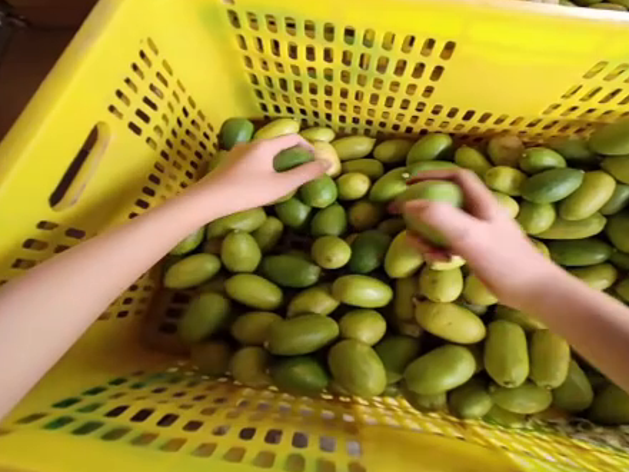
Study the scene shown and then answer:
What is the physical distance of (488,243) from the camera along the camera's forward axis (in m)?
0.271

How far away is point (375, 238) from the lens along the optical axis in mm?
460

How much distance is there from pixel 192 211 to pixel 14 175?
0.354 ft

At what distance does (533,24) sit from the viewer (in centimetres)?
27.6

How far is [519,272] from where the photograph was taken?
0.270m

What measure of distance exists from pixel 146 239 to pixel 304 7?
251mm

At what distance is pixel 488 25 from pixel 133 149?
0.308 m

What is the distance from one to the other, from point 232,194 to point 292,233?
0.203 m

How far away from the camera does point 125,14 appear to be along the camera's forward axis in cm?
28.4

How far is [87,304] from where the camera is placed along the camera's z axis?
0.863 ft

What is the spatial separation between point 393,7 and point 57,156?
268mm

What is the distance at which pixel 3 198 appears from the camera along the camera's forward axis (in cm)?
25.9

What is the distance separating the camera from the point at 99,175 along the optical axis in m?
0.338

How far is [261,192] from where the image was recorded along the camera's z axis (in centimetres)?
34.7

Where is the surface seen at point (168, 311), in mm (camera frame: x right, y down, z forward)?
(-162, 106, 537)

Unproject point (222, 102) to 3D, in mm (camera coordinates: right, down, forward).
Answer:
(-105, -206, 489)

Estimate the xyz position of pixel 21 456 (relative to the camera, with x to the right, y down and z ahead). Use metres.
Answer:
(-0.136, 0.132, 0.243)
